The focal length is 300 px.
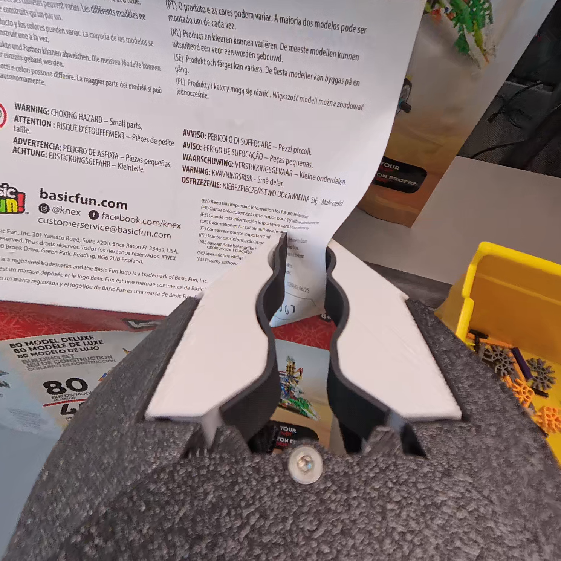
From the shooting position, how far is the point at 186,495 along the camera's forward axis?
0.166 feet

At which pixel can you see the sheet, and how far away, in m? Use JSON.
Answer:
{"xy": [178, 104], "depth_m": 0.133}

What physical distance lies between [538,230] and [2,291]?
388 mm

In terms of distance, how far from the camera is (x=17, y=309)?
0.525ft

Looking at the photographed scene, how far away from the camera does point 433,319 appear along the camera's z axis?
0.084 meters

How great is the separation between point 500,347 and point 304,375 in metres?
0.166

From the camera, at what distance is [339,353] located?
0.077 meters

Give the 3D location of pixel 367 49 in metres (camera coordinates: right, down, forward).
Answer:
(0.036, -0.092, 0.115)

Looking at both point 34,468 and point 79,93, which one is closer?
point 79,93

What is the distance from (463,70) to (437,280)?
6.54 inches

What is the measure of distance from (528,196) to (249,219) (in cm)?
29.3

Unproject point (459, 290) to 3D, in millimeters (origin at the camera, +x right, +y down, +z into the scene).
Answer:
(106, 6, 169)

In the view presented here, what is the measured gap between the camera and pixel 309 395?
0.184 m

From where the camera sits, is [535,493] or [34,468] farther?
[34,468]

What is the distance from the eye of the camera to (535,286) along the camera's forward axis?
0.161 metres

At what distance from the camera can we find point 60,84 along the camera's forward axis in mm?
137

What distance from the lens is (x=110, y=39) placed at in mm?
130

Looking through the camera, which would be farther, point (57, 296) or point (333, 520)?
point (57, 296)
